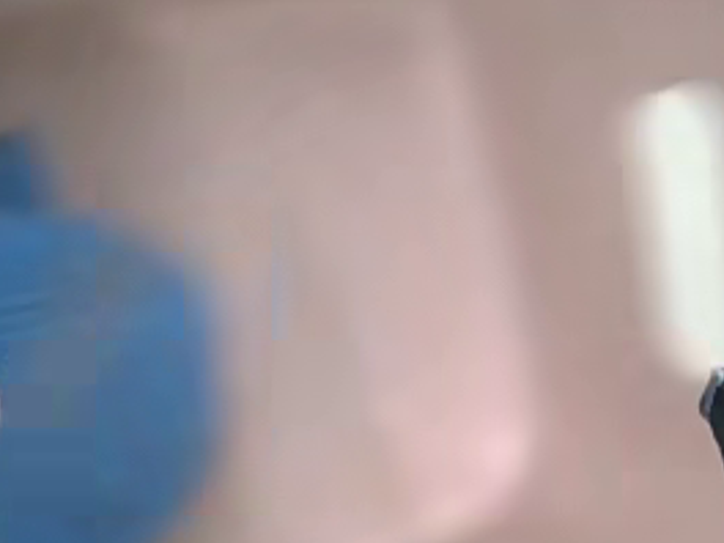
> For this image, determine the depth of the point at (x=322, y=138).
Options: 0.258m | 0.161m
0.258m
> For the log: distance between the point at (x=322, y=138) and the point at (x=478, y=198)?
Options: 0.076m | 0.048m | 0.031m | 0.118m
0.048m
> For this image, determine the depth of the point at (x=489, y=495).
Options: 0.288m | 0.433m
0.288m
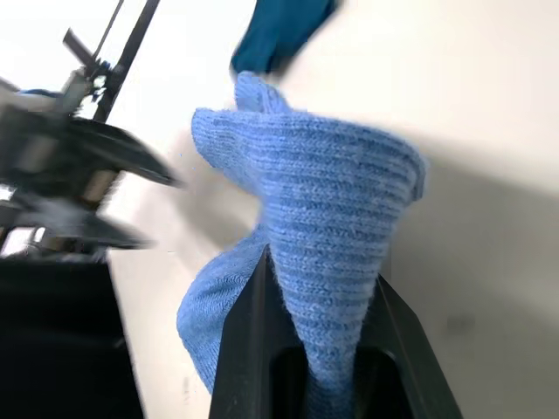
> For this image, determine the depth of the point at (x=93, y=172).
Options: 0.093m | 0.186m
0.186m
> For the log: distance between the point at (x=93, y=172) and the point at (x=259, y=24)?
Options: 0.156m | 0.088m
0.156m
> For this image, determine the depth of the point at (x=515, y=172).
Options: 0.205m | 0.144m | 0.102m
0.102m
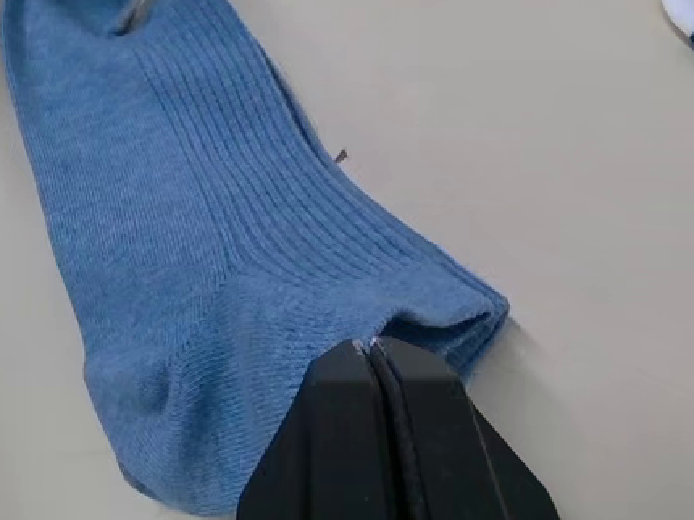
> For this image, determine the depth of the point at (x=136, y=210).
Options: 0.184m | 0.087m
0.184m
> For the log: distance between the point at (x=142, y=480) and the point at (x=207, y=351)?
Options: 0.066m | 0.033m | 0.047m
0.033m
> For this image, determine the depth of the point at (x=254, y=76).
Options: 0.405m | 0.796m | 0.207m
0.207m
